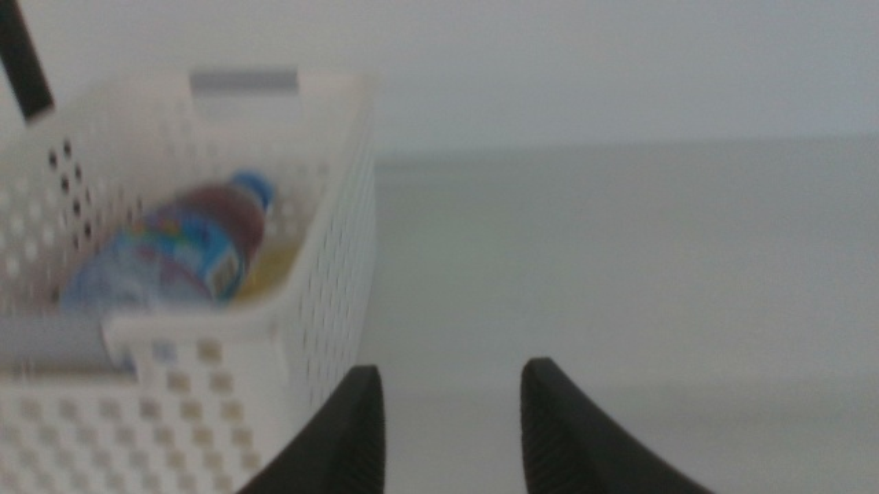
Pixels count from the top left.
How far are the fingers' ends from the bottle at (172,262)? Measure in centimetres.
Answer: 25
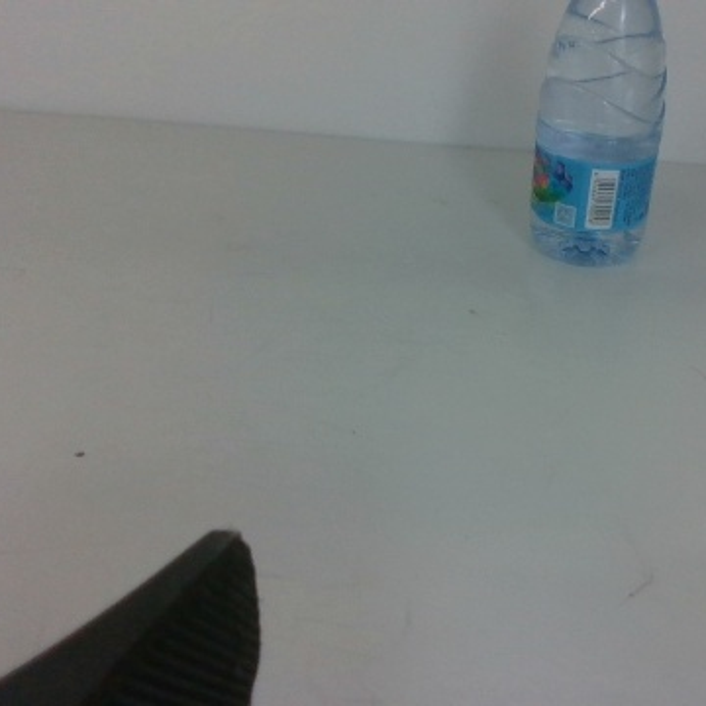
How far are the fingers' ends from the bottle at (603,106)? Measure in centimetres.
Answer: 36
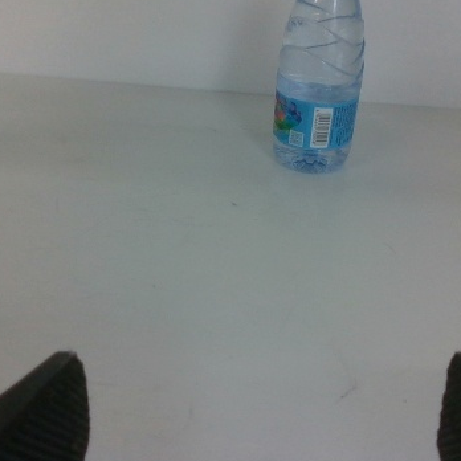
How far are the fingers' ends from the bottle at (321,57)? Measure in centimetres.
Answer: 36
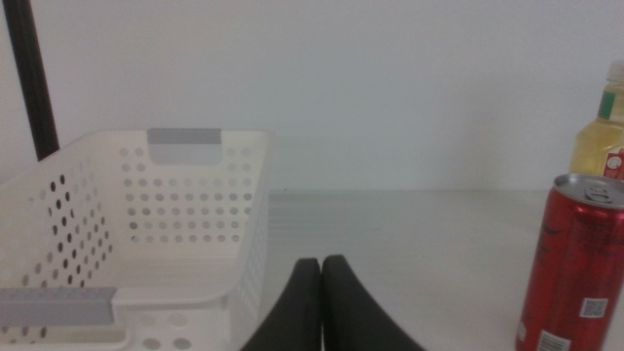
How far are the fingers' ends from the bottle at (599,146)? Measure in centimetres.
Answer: 41
